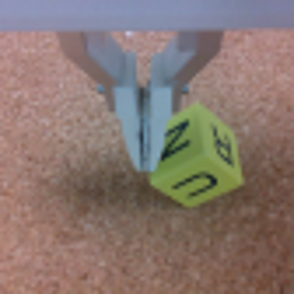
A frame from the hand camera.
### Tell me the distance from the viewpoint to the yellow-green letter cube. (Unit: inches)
Approx. 6.8 in.

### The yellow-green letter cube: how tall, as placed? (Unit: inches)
Approx. 1.8 in.

